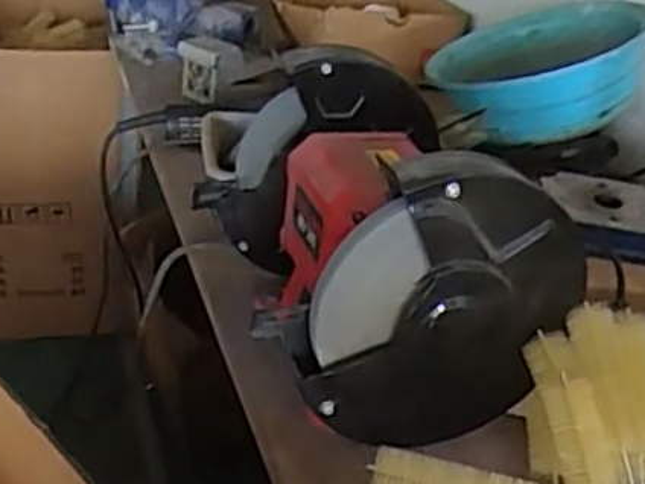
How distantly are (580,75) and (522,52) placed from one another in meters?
0.232

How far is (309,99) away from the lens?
821mm

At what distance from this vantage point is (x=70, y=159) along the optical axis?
5.728 ft

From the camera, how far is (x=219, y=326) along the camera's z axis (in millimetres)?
862

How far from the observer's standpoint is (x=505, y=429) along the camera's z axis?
76.0 centimetres

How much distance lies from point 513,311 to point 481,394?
2.94 inches

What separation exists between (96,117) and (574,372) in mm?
1248

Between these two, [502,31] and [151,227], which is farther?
[151,227]

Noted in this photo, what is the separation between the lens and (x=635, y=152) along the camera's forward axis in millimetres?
1200

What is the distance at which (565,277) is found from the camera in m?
0.687

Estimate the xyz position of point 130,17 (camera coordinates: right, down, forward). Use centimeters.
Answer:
(-34.1, -39.8, 162.4)

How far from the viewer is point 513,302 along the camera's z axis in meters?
0.677

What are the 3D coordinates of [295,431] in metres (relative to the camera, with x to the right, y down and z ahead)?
(-0.021, 0.152, 0.733)

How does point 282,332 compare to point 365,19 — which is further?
point 365,19

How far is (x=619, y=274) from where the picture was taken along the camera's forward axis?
2.712 ft

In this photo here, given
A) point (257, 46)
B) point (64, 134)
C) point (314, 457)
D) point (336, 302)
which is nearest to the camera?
point (336, 302)

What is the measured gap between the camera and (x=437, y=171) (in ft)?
2.004

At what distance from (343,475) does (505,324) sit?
0.548ft

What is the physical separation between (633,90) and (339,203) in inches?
23.32

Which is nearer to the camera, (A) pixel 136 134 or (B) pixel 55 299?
(A) pixel 136 134

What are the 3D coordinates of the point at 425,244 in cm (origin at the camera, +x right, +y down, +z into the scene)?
(7.0, 0.2, 62.4)

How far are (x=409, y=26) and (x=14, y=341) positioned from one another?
107.8cm

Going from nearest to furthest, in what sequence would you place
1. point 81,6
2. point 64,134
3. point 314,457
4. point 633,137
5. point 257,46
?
point 314,457
point 633,137
point 257,46
point 64,134
point 81,6
